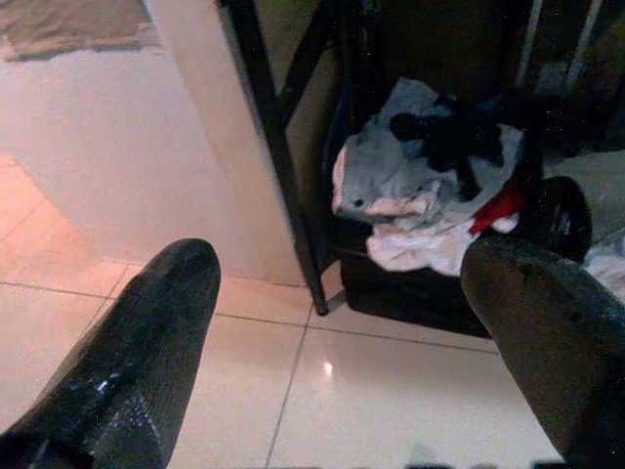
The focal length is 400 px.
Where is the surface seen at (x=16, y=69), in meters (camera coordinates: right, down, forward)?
(-0.500, -0.268, 0.666)

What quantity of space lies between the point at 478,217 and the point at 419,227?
116 millimetres

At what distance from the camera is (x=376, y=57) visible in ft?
3.618

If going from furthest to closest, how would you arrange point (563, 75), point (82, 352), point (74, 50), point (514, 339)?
1. point (563, 75)
2. point (74, 50)
3. point (514, 339)
4. point (82, 352)

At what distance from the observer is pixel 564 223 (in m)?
0.792

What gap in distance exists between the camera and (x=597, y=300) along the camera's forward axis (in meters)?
0.067

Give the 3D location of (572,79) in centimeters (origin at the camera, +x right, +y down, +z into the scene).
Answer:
(67.6, -39.0, 102.7)

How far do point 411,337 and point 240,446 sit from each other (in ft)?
1.266

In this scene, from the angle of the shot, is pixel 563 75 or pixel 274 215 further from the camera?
pixel 563 75

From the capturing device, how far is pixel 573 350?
0.067 m

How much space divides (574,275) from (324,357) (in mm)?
776

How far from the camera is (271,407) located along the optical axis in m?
0.762

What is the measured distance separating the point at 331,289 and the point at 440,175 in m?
0.359

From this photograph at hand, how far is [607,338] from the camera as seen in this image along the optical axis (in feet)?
0.202

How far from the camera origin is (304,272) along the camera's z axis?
0.757 metres

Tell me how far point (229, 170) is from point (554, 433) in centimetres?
67.9

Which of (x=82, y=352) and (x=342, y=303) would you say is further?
(x=342, y=303)

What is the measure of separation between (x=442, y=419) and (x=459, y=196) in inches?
15.55

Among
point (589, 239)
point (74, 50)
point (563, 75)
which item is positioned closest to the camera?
point (74, 50)

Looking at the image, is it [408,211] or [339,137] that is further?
[339,137]

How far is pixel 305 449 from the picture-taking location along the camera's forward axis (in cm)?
70.2

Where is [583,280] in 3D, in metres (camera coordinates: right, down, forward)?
(0.050, 0.010, 0.073)

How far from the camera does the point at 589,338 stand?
6.4 centimetres
